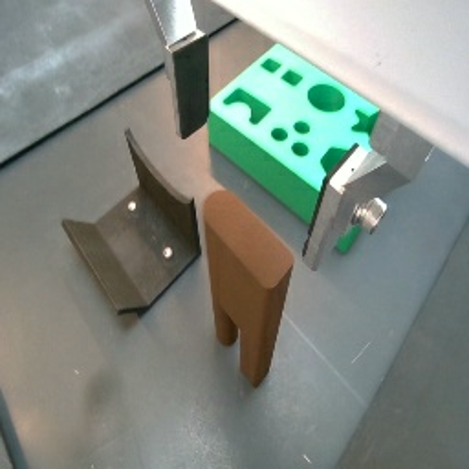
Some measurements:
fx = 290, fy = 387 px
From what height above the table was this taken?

28.8 centimetres.

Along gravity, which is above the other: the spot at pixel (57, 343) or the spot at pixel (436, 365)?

The spot at pixel (436, 365).

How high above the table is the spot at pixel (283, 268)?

15.0 centimetres.

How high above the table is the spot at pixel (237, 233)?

15.1 centimetres.

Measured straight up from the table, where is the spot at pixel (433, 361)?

3.3 centimetres.

